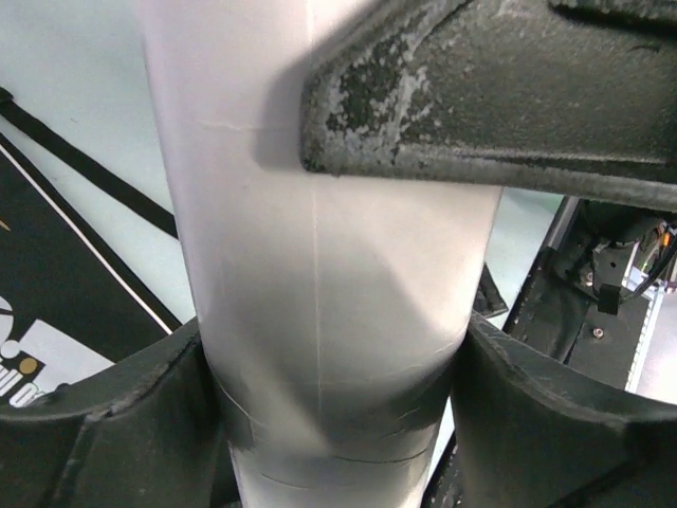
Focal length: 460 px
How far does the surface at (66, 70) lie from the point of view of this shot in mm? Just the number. 482
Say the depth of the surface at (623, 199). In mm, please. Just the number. 64
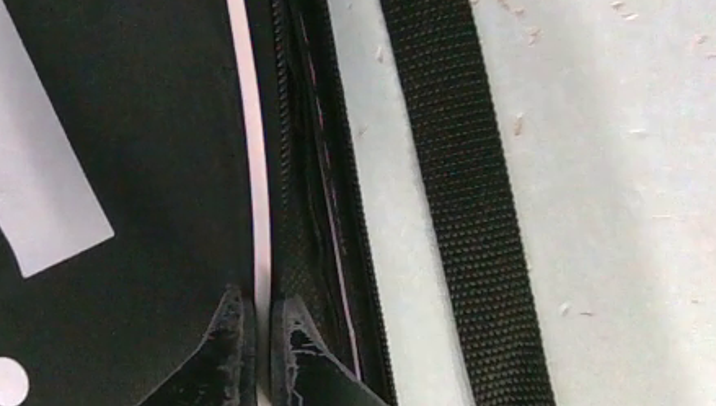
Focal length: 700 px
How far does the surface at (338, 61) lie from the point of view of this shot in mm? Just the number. 164
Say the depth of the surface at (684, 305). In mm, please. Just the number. 168
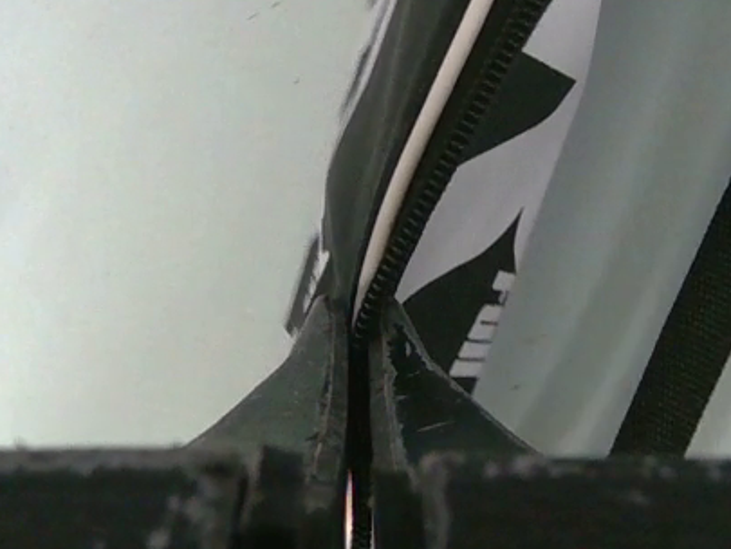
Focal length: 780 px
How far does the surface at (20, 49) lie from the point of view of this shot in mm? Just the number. 353
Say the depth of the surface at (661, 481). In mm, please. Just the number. 34
